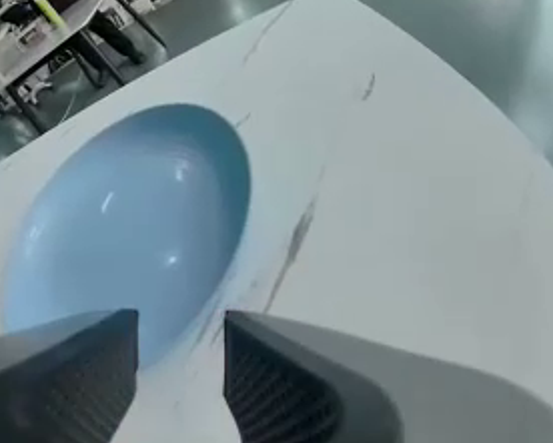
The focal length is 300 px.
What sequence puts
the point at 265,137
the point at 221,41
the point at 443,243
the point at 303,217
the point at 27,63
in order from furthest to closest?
the point at 27,63 → the point at 221,41 → the point at 265,137 → the point at 303,217 → the point at 443,243

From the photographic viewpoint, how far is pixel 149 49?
7.474 feet

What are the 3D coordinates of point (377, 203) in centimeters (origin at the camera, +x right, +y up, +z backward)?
(6.4, 1.0, -19.7)

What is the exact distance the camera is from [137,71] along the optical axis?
2.12m

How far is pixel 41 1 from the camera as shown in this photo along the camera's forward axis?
3.359ft

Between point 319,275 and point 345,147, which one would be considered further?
point 345,147

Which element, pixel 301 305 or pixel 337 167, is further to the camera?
pixel 337 167

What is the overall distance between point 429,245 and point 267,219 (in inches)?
4.01

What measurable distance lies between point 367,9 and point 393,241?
272 mm

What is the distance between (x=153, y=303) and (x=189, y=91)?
246mm

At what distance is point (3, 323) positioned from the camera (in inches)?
8.96

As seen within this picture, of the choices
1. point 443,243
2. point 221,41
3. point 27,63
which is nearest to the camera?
point 443,243

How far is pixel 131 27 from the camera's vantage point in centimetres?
286.3

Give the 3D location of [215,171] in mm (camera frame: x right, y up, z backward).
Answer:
(-49, 41, -243)

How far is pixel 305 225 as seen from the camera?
0.20 m

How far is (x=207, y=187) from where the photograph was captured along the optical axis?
241mm

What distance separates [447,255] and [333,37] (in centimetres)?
24.4

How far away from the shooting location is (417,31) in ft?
4.54

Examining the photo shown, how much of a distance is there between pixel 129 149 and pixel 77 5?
1931mm

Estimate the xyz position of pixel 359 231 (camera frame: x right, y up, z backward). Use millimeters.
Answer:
(51, -7, -192)

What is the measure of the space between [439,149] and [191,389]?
21.7 cm

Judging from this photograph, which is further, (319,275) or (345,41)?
(345,41)

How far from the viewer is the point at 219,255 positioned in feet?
0.68
